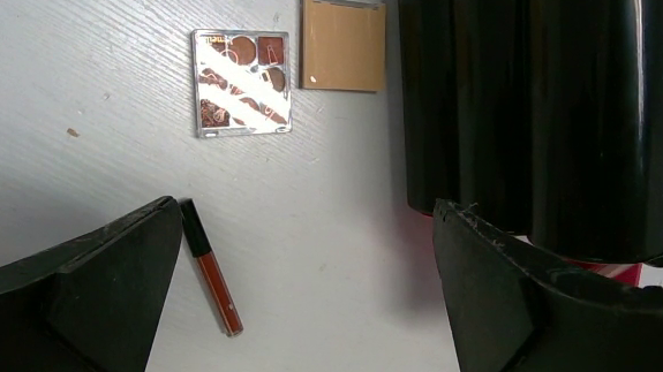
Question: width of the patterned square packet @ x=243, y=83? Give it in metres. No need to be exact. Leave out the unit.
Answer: 0.07

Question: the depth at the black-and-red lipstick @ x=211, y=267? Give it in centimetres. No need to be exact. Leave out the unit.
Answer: 31

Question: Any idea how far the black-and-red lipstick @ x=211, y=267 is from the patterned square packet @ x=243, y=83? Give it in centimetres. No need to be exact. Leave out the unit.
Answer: 13

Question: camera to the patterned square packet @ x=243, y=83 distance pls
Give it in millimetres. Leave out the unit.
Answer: 312

